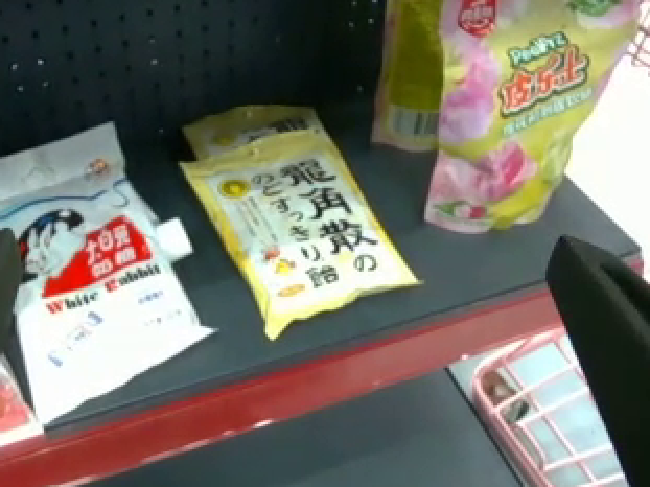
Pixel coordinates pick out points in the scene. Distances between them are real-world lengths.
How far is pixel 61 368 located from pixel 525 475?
63.9 centimetres

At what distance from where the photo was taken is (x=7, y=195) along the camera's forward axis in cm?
50.9

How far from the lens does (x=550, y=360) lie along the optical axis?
1.070 meters

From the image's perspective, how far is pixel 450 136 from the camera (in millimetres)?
551

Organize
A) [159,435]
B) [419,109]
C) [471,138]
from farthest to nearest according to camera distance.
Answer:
1. [419,109]
2. [471,138]
3. [159,435]

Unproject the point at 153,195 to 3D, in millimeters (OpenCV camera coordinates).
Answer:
(-151, -41, 588)

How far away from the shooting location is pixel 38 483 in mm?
427

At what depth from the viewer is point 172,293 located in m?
0.491

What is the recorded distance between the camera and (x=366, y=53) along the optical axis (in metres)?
0.703

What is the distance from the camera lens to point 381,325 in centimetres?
52.6

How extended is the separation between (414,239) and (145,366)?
256mm

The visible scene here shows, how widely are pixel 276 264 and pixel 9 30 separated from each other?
0.281 metres

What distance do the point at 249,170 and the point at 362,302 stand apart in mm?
153

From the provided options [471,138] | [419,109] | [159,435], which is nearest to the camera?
[159,435]

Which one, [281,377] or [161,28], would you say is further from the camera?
[161,28]

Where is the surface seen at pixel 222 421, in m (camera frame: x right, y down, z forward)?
(-0.075, 0.130, 0.485)

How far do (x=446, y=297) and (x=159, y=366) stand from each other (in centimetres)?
23.1

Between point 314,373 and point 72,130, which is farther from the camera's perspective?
point 72,130

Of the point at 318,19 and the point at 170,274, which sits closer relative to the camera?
the point at 170,274

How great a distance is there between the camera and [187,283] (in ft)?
1.721

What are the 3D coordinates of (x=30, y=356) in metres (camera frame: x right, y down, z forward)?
(-0.202, 0.077, 0.443)

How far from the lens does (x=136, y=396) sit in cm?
45.2

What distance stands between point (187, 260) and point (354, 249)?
0.438 ft
